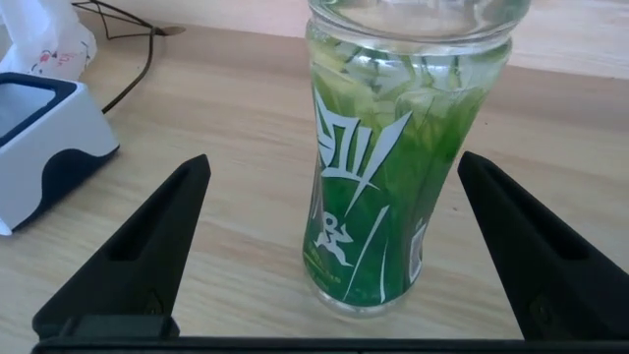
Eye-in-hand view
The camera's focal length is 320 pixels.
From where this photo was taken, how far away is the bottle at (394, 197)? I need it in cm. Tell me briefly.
12.3 cm from the camera.
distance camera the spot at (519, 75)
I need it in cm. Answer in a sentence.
Its depth is about 39.6 cm.
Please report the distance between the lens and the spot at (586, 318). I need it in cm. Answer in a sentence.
It's about 6.5 cm away.
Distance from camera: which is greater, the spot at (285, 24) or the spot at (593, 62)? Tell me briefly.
Probably the spot at (285, 24).
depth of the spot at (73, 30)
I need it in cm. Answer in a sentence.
The camera is 40.7 cm from the spot at (73, 30).
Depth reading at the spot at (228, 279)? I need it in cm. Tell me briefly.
About 20.9 cm from the camera.
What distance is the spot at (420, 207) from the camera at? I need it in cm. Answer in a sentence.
I'd say 13.6 cm.
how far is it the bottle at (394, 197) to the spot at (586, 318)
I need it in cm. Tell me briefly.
Roughly 6.6 cm in a straight line.
